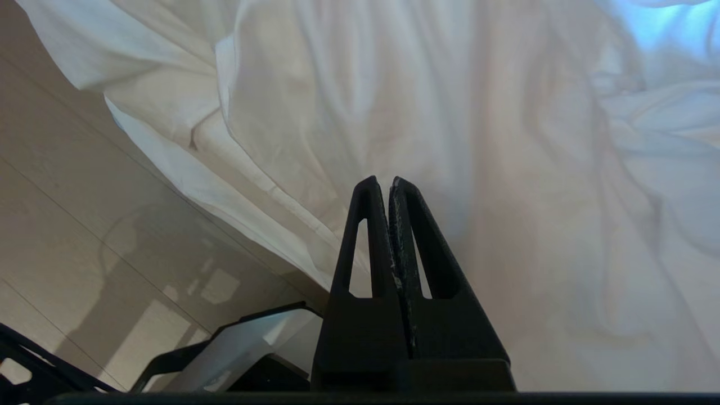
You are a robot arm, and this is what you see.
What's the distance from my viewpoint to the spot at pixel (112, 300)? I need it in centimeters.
Around 92 centimeters
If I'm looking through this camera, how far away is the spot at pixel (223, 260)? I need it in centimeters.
Around 91 centimeters
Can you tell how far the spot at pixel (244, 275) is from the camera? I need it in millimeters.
Around 901 millimeters
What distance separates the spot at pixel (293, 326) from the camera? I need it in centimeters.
Around 64 centimeters
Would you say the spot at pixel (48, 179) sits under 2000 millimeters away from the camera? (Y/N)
Y
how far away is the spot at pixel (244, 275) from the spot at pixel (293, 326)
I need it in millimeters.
Around 315 millimeters
